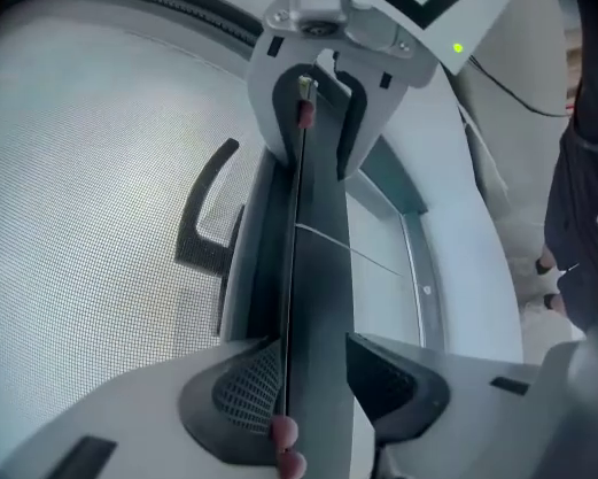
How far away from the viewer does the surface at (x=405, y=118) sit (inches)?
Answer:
15.3 in
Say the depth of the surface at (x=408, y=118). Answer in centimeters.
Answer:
38.7 cm
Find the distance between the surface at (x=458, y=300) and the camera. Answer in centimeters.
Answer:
47.0 cm
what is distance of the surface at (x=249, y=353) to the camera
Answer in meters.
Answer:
0.064 m
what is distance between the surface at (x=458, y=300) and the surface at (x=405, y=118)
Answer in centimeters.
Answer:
64.5 cm
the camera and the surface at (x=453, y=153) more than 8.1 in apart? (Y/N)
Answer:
Y
